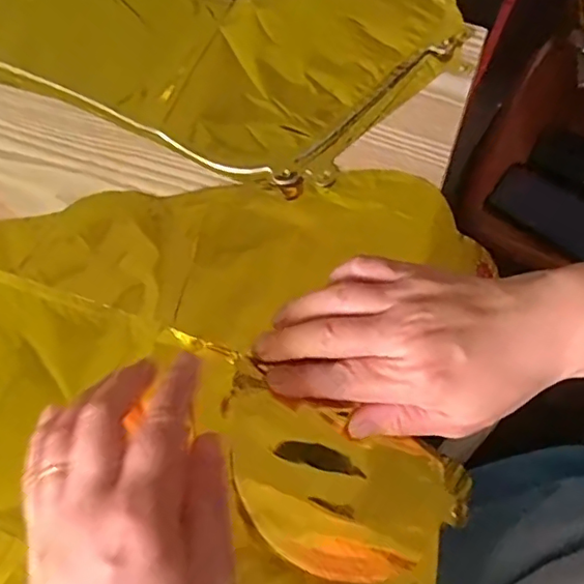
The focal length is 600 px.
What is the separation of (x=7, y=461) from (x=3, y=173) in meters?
0.18

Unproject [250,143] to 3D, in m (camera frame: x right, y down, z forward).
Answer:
(-0.027, -0.096, 0.383)

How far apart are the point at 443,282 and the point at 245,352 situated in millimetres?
113

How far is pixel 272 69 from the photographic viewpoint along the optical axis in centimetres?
40.7

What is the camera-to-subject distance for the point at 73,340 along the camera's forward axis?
1.087 ft

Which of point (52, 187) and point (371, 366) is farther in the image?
point (52, 187)

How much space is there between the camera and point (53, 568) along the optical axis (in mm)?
227

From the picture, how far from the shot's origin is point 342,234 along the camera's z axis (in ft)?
1.20

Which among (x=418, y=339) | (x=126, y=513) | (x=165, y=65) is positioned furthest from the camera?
(x=165, y=65)

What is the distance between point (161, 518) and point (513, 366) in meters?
0.17

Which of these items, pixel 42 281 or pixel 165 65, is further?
pixel 165 65

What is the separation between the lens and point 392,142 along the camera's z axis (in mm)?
388

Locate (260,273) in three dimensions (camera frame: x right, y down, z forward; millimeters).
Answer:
(-19, -11, 352)

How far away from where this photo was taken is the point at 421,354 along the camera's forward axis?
11.14 inches

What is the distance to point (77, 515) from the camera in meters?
0.23

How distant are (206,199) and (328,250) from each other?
8.3 cm

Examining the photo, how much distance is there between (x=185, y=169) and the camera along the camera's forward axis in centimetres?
37.9

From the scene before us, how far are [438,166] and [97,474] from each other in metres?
0.27

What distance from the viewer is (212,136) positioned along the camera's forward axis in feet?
1.27

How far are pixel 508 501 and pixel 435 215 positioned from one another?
8.31 inches

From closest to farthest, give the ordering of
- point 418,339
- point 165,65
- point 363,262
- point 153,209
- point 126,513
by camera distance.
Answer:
point 126,513, point 418,339, point 363,262, point 153,209, point 165,65

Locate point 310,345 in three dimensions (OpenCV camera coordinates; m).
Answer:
(0.009, 0.026, 0.298)
